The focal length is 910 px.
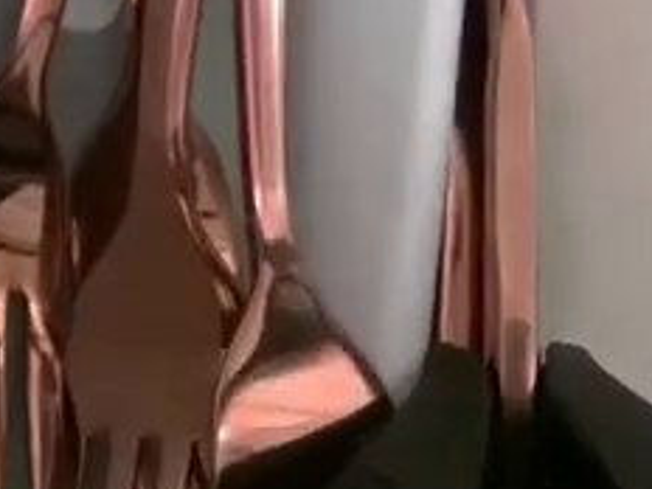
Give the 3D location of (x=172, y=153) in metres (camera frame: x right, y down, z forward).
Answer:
(-0.016, -0.010, 0.100)

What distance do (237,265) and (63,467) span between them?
0.028m

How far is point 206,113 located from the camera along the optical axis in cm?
10.2

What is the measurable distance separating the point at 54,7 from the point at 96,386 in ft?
0.135

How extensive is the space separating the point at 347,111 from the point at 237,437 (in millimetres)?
37

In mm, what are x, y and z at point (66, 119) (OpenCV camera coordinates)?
(-28, -14, 102)

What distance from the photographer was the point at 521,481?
96 millimetres

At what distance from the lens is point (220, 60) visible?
0.103 meters

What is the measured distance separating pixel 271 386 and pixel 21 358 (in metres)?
0.026

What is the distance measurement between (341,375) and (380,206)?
1.9 centimetres

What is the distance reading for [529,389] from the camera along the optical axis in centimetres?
9.4

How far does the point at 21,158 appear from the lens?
10.0 centimetres

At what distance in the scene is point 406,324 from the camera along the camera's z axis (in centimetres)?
10.0

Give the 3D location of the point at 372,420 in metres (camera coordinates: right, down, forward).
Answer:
(0.005, 0.019, 0.098)

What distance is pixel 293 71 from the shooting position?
4.04 inches

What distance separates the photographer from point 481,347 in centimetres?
10.6

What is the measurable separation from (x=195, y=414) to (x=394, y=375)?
0.022 meters

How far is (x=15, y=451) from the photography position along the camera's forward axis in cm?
9.8
